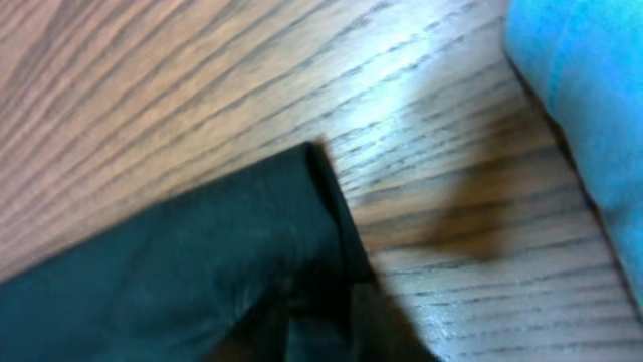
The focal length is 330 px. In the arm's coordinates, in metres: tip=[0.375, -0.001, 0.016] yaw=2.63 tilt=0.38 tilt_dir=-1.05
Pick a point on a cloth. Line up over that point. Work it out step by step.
Cloth: at (575, 39)
Spot straight below the gripper: (337, 267)
Error right in the image ≈ 0.055 m
Error up in the image ≈ 0.070 m
Image right, in the arm's axes = (cos(yaw), sin(yaw)) = (cos(2.63), sin(2.63)) = (-0.872, 0.490)
Image up, in the arm's axes = (-sin(yaw), cos(yaw)) = (-0.490, -0.872)
Move = error right · image right + error up · image up = 0.055 · (-0.872, 0.490) + 0.070 · (-0.490, -0.872) = (-0.082, -0.034) m
Target = tip + move = (0.375, -0.001) + (-0.082, -0.034) = (0.293, -0.035) m
Length of the move = √((-0.082)² + (-0.034)²) = 0.089 m
Lined up before moving (within 0.02 m)? 0.089 ≥ 0.02, so no
